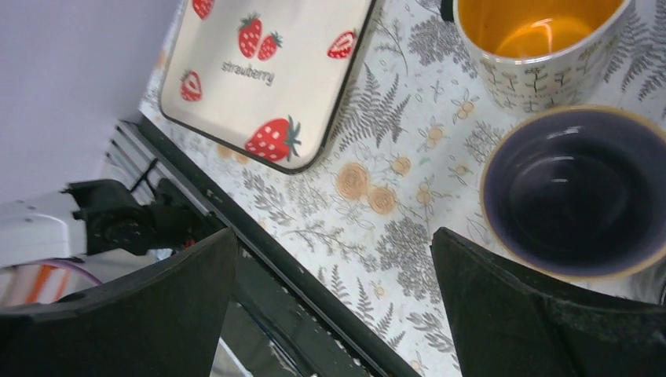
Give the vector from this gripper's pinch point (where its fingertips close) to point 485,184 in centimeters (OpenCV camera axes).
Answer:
(8.3, -2.3, 3.7)

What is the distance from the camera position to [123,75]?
62.1 centimetres

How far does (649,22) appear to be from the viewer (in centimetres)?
24.3

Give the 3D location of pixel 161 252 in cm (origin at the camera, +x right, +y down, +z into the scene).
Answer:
(-27.8, 9.6, 53.8)

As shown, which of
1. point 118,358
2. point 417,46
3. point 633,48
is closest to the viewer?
point 118,358

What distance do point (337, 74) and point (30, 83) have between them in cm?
51.2

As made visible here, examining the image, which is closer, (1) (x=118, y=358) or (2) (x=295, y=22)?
(1) (x=118, y=358)

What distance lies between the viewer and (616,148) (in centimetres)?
18.5

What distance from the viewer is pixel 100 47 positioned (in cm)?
57.4

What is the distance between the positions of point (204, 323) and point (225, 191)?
1.247 feet

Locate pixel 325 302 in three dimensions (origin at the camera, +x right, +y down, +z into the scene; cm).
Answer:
(-1.2, 12.3, 37.8)

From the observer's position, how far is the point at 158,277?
0.089m

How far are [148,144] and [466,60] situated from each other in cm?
54.4

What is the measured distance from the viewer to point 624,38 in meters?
0.250

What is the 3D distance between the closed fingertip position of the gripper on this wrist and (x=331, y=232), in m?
0.226

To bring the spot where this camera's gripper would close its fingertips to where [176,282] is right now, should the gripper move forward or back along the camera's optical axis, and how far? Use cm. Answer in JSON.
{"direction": "back", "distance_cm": 5.7}

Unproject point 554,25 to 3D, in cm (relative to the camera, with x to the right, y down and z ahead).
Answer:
(17.2, -13.2, 26.5)

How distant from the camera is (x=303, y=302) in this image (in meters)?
0.388

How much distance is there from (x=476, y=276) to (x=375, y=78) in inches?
11.66

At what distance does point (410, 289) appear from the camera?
0.321 meters

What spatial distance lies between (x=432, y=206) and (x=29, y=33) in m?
0.632

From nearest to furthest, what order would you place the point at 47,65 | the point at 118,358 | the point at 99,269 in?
the point at 118,358, the point at 47,65, the point at 99,269

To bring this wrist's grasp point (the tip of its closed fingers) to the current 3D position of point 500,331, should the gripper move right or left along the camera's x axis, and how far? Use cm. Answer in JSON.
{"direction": "right", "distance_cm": 4.4}

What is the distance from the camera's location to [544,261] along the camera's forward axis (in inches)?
7.03

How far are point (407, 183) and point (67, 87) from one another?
1.977 feet

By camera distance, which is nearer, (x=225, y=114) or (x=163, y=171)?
(x=225, y=114)

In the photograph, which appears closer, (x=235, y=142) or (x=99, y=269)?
(x=235, y=142)
